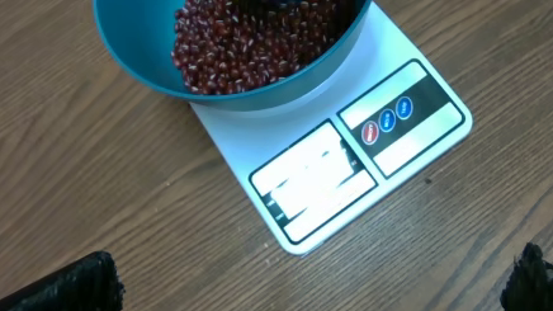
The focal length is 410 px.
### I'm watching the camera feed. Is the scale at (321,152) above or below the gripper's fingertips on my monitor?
Above

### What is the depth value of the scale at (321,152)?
27.4 cm

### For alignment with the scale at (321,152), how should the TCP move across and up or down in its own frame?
Right: 0.1 cm, down: 6.2 cm

